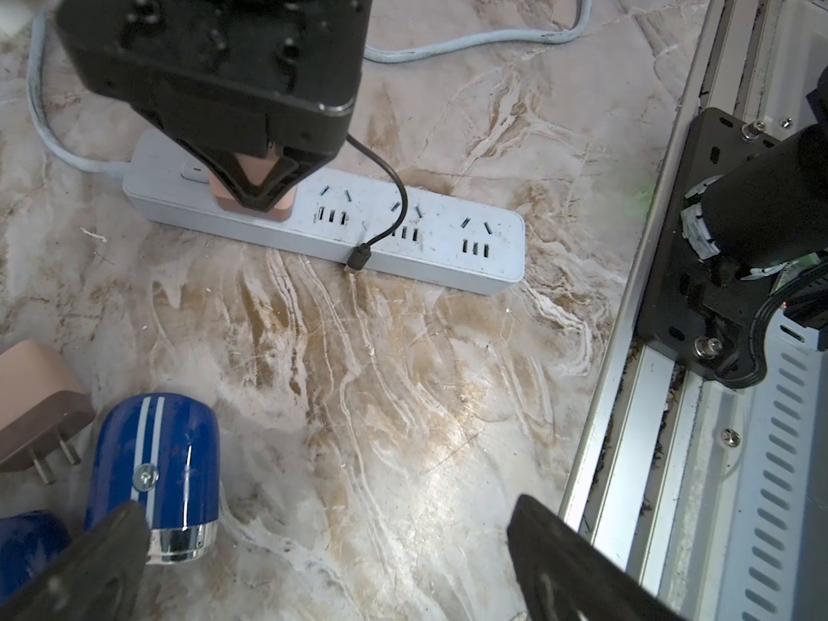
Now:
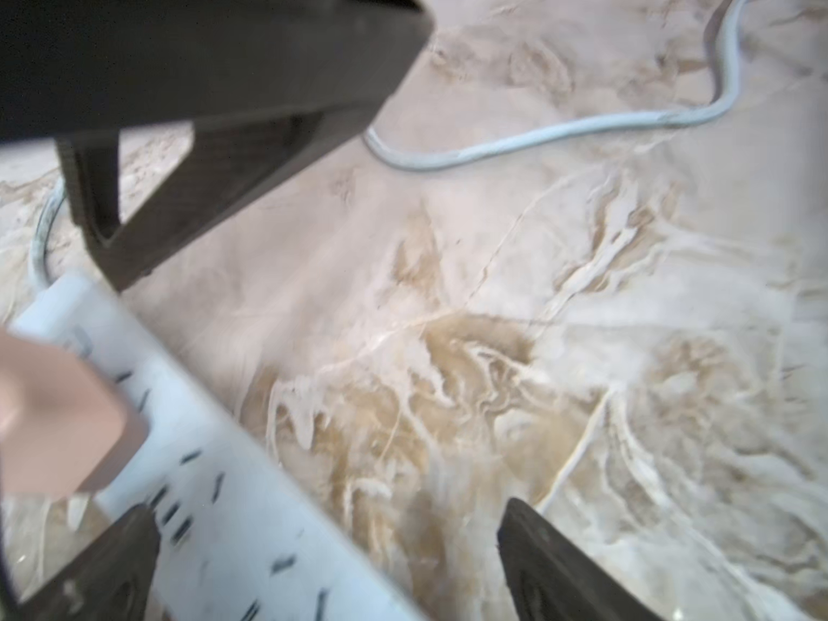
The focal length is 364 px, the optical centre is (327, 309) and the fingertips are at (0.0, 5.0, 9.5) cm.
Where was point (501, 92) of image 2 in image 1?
out of view
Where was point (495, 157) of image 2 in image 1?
[435, 53]
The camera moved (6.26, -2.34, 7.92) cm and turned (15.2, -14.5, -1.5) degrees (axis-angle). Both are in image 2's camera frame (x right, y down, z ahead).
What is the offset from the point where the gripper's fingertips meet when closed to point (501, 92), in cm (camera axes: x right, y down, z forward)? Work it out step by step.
Match in image 1: out of view, so can't triangulate
Depth ≈ 23.7 cm
Right of the camera ≈ 11.3 cm
Down from the camera ≈ -13.3 cm
From the fingertips = (right, down, depth) - fingertips = (11.3, -13.3, 23.7) - (0.0, 5.0, 9.5) = (11.3, -18.3, 14.2) cm
Would the fingertips close on that exact spot? no
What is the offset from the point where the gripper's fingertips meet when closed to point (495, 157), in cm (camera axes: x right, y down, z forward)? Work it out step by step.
Match in image 1: (435, 53)
Lens distortion: small, but non-square pixels can throw off triangulation
Depth ≈ 20.9 cm
Right of the camera ≈ 9.7 cm
Down from the camera ≈ -8.2 cm
From the fingertips = (right, down, depth) - fingertips = (9.7, -8.2, 20.9) - (0.0, 5.0, 9.5) = (9.7, -13.2, 11.4) cm
Would the fingertips close on that exact spot? no
